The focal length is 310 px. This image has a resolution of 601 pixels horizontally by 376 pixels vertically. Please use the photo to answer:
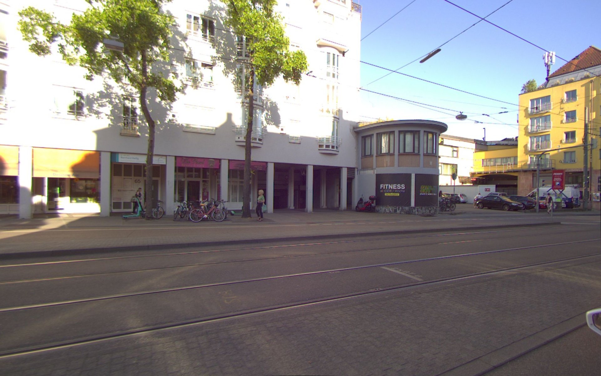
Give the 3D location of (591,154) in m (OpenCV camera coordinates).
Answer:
(38.36, -4.60, 40.96)

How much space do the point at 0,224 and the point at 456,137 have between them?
5795cm

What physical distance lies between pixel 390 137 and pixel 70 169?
67.1 ft

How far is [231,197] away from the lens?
78.5 ft

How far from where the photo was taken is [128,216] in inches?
627

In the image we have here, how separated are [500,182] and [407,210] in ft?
164

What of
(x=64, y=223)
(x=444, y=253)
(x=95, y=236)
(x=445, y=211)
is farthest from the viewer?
(x=445, y=211)

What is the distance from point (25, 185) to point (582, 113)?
50.0m

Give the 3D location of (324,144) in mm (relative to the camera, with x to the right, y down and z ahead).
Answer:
(1712, -3386, 24033)

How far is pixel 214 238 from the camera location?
897 centimetres

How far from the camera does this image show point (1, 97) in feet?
47.5

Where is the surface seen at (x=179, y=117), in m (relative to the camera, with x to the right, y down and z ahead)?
(-7.51, -4.24, 18.79)

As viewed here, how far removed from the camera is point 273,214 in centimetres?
1923

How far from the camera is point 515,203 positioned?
98.0 feet

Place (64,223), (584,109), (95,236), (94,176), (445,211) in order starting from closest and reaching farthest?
1. (95,236)
2. (64,223)
3. (94,176)
4. (445,211)
5. (584,109)

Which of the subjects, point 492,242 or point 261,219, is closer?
point 492,242

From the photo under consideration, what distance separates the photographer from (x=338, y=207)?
25.3 m

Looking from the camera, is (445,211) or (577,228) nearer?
(577,228)

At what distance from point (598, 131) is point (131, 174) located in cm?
5425

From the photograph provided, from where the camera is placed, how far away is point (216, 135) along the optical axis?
1993cm

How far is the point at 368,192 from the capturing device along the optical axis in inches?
964

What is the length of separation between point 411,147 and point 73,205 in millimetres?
22752

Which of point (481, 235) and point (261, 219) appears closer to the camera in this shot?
point (481, 235)
